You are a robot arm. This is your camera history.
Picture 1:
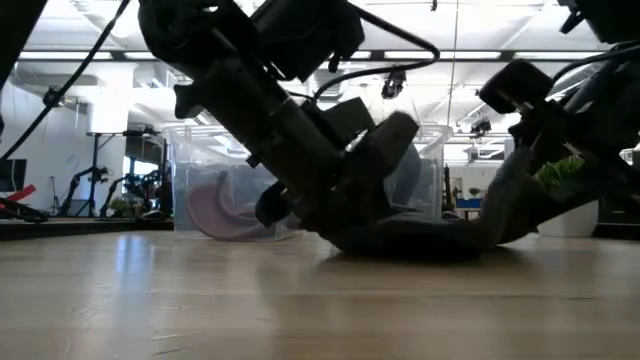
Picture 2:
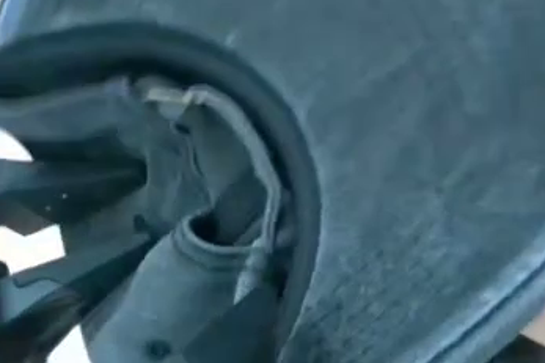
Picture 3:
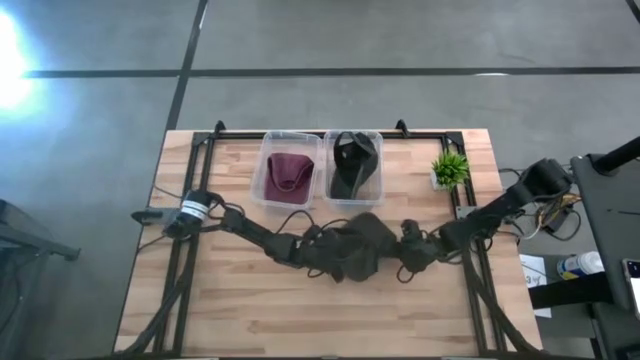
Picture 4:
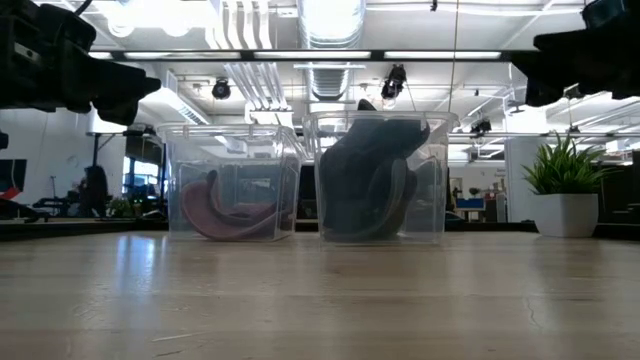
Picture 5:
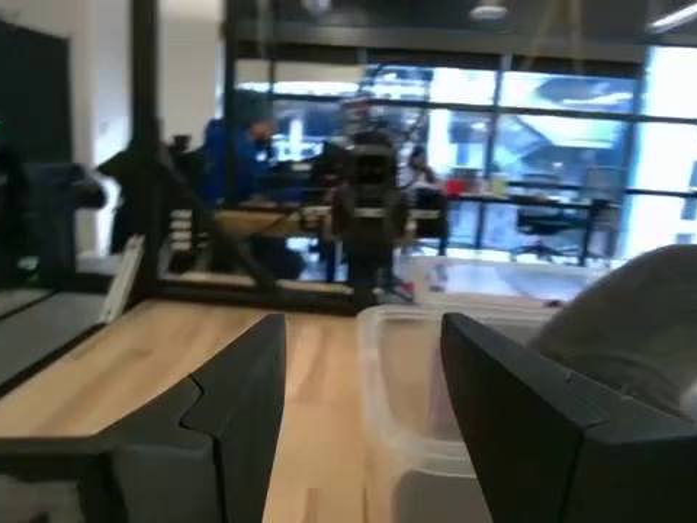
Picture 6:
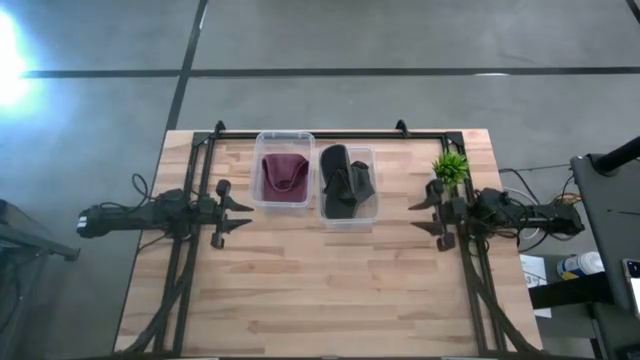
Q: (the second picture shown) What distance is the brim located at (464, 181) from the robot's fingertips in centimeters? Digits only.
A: 3.6
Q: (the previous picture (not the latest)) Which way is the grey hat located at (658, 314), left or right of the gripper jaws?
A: right
